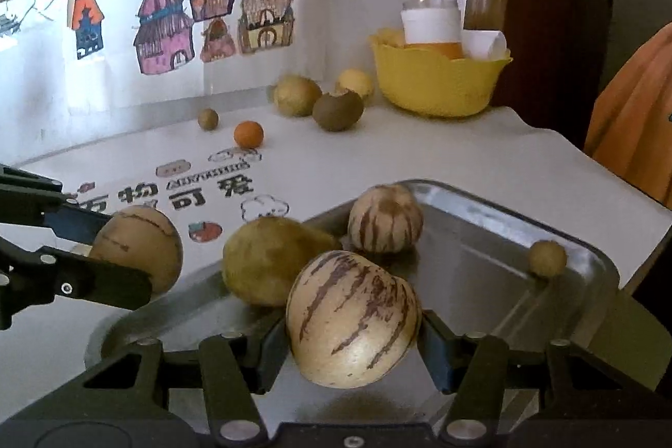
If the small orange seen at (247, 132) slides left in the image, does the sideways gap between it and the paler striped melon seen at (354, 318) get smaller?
no
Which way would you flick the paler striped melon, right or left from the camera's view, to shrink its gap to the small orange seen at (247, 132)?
left
